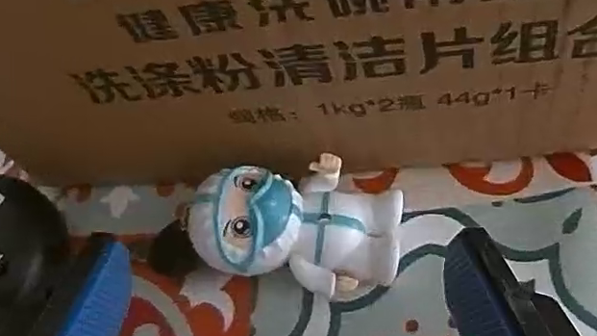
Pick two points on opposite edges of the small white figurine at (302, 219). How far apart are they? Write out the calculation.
True span ≈ 4.9 cm
Edges: (197, 192), (399, 244)
Span in pixels = √((399 − 197)² + (244 − 192)²) = 209 px
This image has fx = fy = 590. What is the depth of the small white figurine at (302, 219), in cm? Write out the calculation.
Depth = focal length × true span ÷ span in pixels = 590 × 4.9 ÷ 209 = 13.8 cm
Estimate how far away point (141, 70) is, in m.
0.125
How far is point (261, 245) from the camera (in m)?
0.130
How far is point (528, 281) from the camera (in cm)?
13.0
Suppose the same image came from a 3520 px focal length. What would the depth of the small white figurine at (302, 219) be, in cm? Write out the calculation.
Depth = focal length × true span ÷ span in pixels = 3520 × 4.9 ÷ 209 = 82.5 cm
